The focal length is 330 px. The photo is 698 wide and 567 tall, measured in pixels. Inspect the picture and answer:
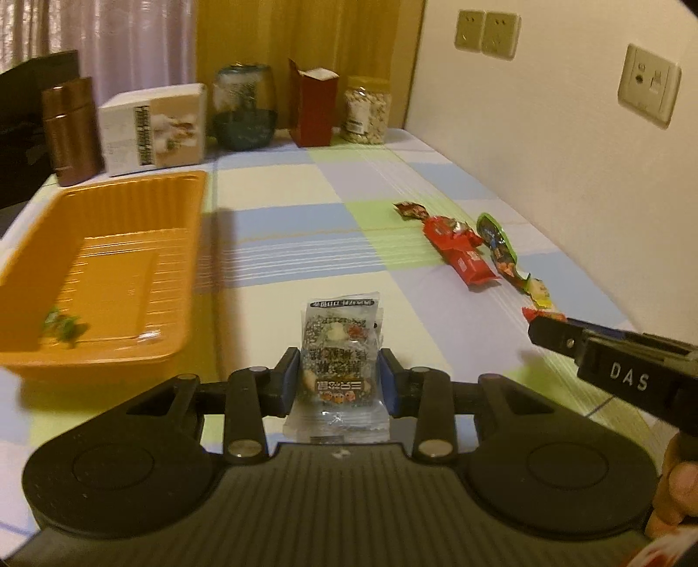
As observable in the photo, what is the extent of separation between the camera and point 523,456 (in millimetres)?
51

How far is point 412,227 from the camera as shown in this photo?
40.3 centimetres

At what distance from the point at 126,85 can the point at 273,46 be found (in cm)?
103.7

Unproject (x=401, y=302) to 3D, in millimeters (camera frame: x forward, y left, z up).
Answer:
(299, -57, -24)

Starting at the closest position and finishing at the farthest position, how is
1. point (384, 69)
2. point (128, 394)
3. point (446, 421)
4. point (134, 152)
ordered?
point (446, 421) < point (128, 394) < point (134, 152) < point (384, 69)

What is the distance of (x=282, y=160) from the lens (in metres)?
0.538

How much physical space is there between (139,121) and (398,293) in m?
0.487

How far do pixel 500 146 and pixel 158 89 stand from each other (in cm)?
63.4

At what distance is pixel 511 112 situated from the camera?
1.470 ft

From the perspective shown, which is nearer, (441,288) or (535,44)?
(441,288)

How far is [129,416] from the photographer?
2.44 inches

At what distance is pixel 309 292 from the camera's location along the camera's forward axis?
0.300 metres

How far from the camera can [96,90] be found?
973 mm

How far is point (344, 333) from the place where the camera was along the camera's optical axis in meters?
0.153

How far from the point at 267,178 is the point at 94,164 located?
1.153ft

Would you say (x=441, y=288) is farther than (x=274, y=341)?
Yes

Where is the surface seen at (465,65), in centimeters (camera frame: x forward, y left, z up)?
(51.2, -24.9, 41.8)

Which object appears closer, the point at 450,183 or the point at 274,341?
the point at 274,341

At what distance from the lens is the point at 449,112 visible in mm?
600

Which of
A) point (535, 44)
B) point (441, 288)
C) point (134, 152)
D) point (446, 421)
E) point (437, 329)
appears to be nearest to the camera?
point (446, 421)

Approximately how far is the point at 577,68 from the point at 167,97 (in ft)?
2.064

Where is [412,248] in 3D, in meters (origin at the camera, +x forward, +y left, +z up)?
(0.369, -0.083, 0.032)

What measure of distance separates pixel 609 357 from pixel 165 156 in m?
0.614
